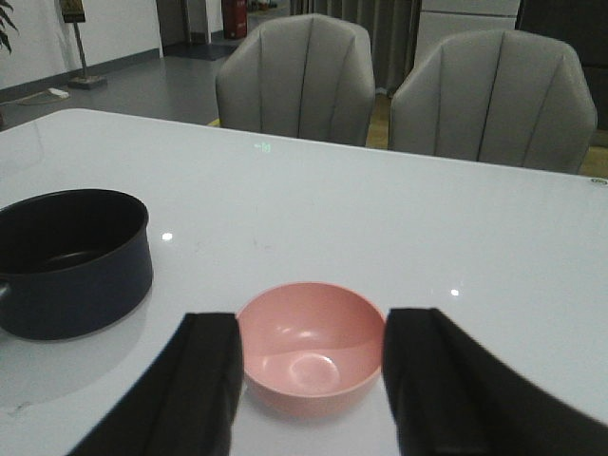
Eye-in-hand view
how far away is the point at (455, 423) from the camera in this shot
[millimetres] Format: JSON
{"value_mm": 83}
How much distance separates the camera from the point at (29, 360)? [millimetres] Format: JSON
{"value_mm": 435}
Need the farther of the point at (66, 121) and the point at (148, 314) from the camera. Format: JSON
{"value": "point at (66, 121)"}
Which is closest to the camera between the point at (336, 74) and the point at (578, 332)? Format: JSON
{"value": "point at (578, 332)"}
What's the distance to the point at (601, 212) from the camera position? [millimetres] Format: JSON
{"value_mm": 702}
